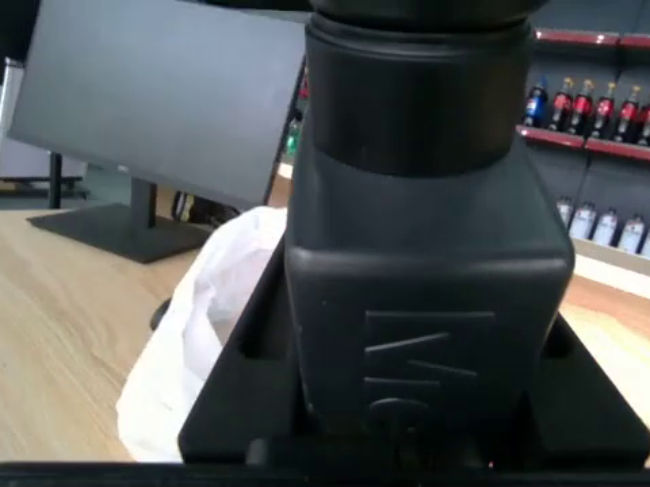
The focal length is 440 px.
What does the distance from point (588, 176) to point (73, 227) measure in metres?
1.73

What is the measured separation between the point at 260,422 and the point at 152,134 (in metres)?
0.71

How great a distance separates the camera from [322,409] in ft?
0.24

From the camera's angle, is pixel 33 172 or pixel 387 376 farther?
pixel 33 172

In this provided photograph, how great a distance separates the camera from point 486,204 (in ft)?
0.19

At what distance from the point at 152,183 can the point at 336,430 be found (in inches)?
29.00

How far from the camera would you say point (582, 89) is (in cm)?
177.7

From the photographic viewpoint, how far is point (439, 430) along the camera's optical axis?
0.243ft

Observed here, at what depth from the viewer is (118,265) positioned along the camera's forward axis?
24.68 inches

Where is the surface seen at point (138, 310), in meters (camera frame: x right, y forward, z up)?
(-0.211, 0.523, -0.077)

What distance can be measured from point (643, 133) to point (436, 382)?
1.94 m

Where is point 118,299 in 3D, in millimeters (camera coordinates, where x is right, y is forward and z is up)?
(-241, 540, -66)

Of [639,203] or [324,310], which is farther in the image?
[639,203]

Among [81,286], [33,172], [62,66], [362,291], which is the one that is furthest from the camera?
[33,172]

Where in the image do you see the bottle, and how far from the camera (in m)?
(626, 117), 1.585 m

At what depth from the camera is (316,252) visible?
5.5cm

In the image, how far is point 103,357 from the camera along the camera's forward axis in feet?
1.40

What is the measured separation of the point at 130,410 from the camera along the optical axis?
321 mm
